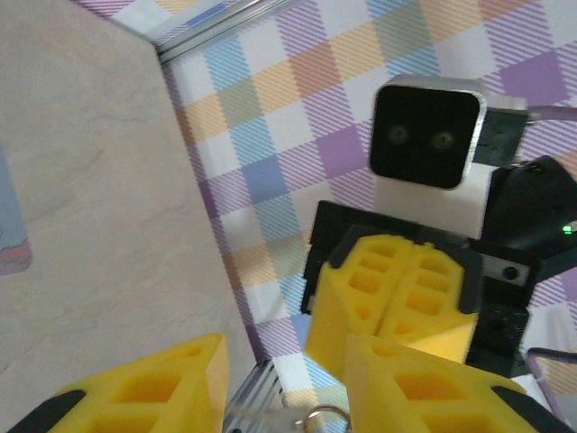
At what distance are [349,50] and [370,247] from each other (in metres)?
0.663

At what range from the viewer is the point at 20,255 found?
0.289 metres

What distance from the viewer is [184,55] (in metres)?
0.778

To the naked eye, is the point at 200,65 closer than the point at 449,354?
No

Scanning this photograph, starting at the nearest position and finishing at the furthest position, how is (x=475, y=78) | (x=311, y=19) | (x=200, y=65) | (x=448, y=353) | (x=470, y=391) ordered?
(x=470, y=391)
(x=448, y=353)
(x=475, y=78)
(x=311, y=19)
(x=200, y=65)

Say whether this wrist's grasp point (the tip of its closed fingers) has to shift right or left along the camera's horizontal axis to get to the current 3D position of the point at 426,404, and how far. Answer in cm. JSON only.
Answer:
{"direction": "right", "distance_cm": 2.3}

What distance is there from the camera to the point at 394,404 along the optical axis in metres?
0.059

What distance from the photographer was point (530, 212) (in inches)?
8.04

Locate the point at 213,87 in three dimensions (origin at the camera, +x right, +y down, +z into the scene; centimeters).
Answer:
(-15.6, -28.8, 78.5)

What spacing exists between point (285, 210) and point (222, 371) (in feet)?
2.276

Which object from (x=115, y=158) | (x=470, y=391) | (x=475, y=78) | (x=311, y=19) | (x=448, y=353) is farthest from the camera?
(x=311, y=19)

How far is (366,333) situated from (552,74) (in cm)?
73.1

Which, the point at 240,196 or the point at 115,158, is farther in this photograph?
the point at 240,196

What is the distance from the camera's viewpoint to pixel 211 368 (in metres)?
0.072

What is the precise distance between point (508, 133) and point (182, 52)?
77.7cm

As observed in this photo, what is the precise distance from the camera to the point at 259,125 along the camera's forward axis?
0.766m

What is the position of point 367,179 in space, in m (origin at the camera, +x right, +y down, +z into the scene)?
(0.170, -0.076, 0.717)

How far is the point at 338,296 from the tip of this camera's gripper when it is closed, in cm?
2.6

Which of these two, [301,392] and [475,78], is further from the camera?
[301,392]

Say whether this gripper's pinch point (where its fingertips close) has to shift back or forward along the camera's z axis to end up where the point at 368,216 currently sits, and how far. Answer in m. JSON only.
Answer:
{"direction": "forward", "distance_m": 0.072}

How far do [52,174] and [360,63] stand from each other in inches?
22.30

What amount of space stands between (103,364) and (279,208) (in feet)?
1.503

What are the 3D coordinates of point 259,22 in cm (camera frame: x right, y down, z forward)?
(-5.1, -40.8, 73.4)

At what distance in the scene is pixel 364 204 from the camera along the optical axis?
72.5 cm

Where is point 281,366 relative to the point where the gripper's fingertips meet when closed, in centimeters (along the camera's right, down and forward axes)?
(-0.5, 31.0, 72.5)

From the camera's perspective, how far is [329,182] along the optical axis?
739 mm

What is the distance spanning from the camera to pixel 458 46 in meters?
0.642
